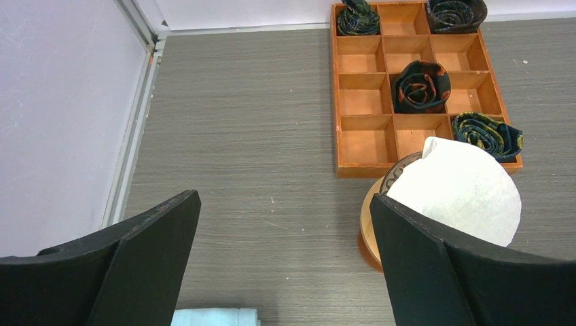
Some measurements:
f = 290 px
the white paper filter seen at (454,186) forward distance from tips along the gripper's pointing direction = 6 cm
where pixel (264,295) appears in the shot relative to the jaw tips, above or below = below
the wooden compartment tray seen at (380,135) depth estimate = 49 cm
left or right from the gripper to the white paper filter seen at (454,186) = right
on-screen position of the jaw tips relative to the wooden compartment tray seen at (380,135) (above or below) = below
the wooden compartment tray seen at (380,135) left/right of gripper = right
